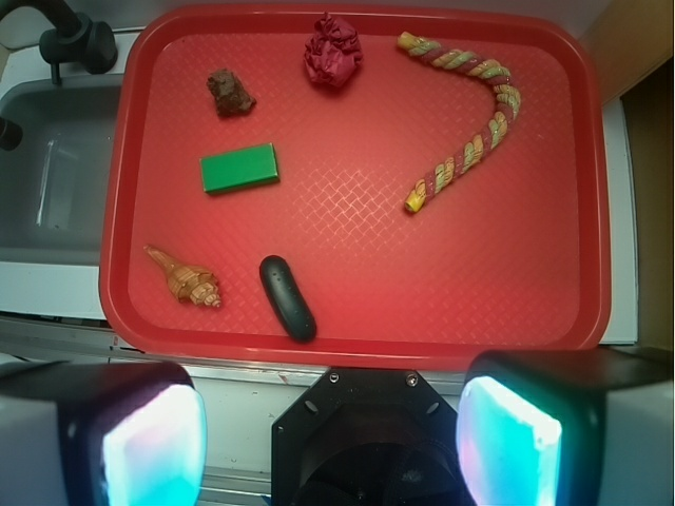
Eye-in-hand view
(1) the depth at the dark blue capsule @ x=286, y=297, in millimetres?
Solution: The camera is 258 millimetres from the dark blue capsule @ x=286, y=297.
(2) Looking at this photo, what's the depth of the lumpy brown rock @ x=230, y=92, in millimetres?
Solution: The depth is 270 millimetres.
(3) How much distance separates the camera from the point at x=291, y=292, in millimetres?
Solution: I'd say 259 millimetres.
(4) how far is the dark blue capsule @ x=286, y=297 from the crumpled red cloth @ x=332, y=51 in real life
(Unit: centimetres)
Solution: Close to 19.6 centimetres.
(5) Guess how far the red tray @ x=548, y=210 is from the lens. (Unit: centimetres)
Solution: Roughly 28.6 centimetres from the viewpoint.
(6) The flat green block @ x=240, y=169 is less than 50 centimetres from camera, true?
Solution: Yes
